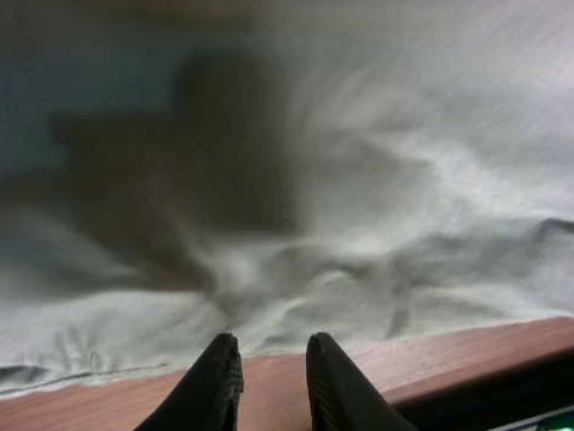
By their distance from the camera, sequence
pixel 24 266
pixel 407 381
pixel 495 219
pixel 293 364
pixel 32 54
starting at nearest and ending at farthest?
pixel 32 54 < pixel 24 266 < pixel 495 219 < pixel 293 364 < pixel 407 381

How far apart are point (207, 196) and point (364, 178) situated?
36 mm

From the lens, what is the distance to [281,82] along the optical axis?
7.3 cm

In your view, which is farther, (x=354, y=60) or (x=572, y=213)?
(x=572, y=213)

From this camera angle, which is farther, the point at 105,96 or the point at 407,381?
the point at 407,381

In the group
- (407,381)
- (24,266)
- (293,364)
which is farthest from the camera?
(407,381)

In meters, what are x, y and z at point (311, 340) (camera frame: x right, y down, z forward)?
(0.006, 0.030, 0.094)

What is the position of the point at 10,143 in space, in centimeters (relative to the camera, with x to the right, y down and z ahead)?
(-5.0, -1.3, 6.8)

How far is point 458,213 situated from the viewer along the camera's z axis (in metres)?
0.105

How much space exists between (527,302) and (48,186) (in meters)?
0.136

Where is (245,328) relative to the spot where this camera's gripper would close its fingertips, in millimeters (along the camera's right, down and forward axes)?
(-8, -1, 18)

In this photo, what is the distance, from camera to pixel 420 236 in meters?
0.107

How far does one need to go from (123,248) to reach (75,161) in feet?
0.079

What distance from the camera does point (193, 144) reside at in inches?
3.04

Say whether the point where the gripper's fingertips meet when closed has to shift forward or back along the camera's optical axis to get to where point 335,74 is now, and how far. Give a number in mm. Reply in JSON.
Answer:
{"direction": "back", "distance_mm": 20}

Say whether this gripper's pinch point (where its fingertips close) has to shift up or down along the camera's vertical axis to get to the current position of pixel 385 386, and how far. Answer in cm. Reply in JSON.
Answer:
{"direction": "down", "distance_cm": 4.0}

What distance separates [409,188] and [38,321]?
0.319ft

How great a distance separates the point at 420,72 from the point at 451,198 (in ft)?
0.120

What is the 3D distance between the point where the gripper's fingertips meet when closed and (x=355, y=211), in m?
0.041

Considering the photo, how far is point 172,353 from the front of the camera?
11.2cm

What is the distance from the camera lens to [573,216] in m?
0.112

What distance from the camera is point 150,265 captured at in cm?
9.3

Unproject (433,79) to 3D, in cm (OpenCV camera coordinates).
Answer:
(3.0, -2.8, 7.9)

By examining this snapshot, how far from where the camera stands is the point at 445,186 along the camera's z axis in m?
0.098

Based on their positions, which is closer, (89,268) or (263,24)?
(263,24)

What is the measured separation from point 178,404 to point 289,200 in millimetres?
48

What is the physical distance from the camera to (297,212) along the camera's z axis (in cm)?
9.3
